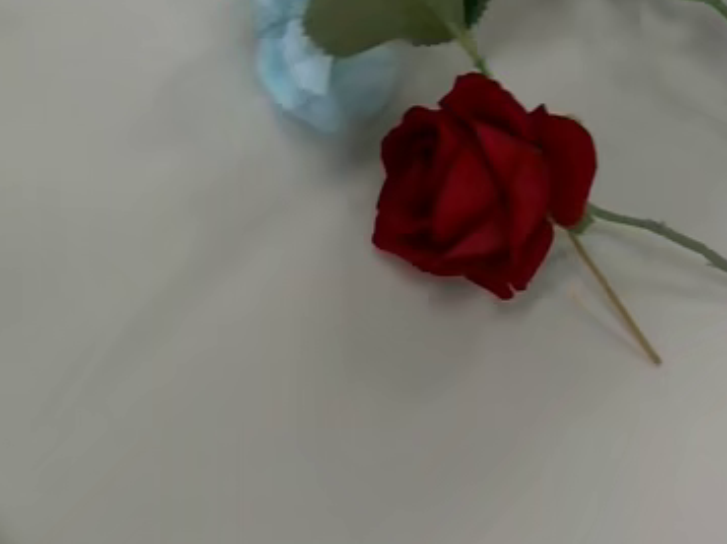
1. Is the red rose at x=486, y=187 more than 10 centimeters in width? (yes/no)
no
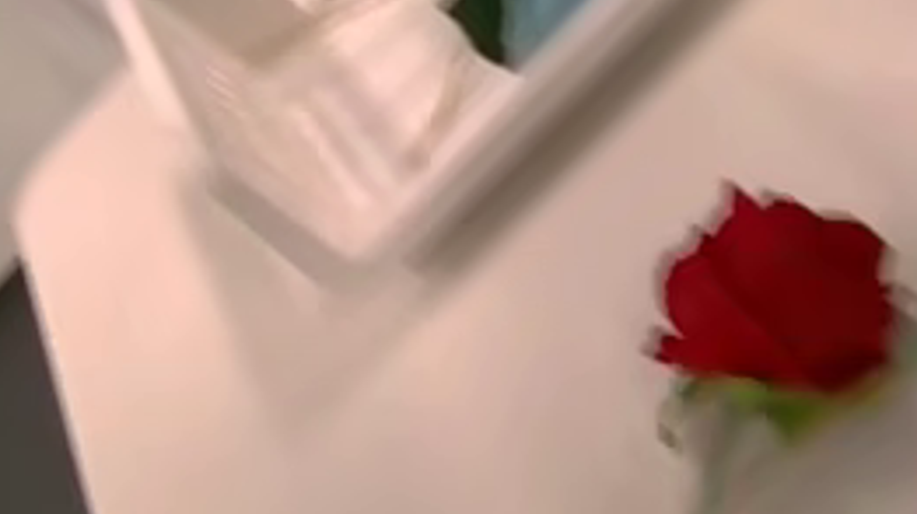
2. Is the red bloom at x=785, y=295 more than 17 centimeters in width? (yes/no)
no
